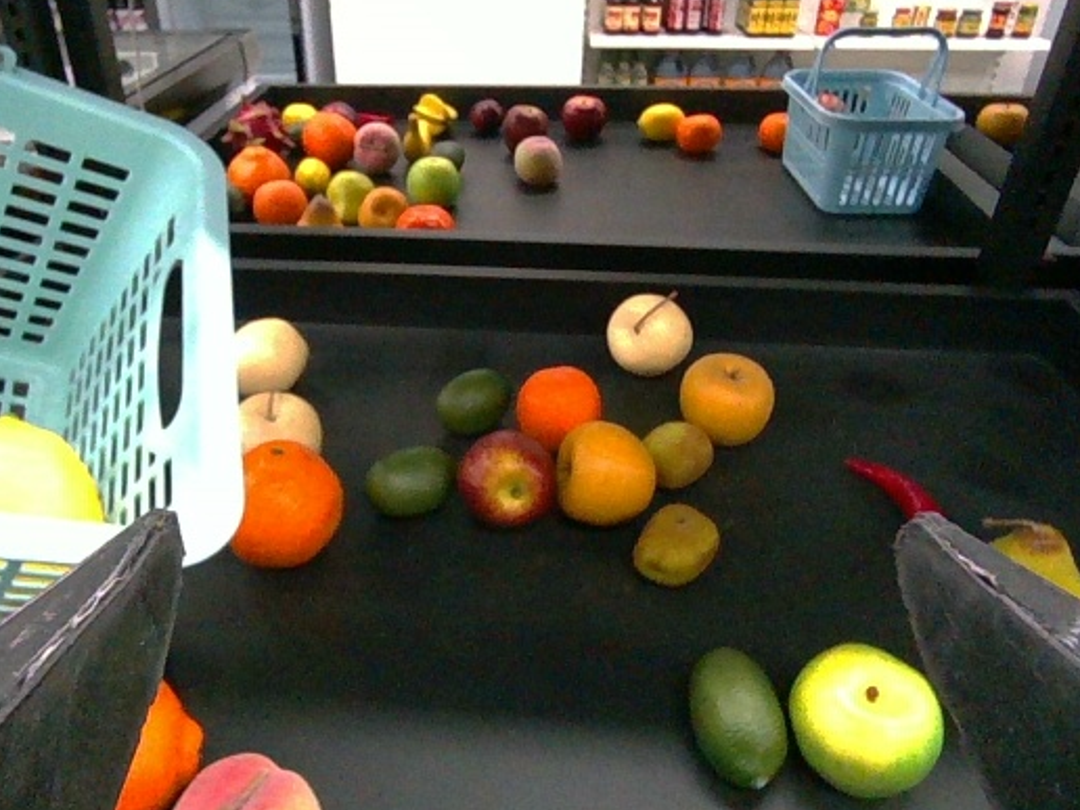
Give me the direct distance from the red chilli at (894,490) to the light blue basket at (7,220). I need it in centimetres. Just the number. 71.5
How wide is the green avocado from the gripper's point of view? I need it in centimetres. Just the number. 5.5
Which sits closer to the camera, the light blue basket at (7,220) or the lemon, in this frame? lemon
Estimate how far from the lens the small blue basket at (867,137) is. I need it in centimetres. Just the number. 126.7
